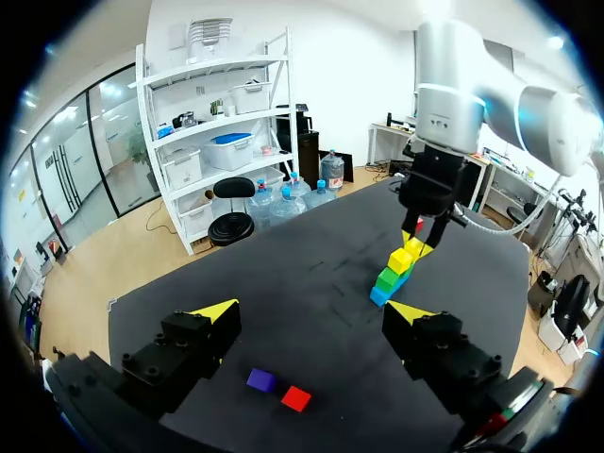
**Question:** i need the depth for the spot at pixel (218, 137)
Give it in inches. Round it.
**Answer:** Somewhere near 56 in.

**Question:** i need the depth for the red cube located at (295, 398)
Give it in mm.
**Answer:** That's 191 mm.

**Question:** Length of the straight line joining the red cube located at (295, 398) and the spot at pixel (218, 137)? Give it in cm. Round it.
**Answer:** My estimate is 176 cm.

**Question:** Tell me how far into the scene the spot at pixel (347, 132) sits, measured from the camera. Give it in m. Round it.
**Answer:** Estimated at 2.34 m.

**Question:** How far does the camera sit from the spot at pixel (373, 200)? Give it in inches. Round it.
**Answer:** Looks like 25 in.

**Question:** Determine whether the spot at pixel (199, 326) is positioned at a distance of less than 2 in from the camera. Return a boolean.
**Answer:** False

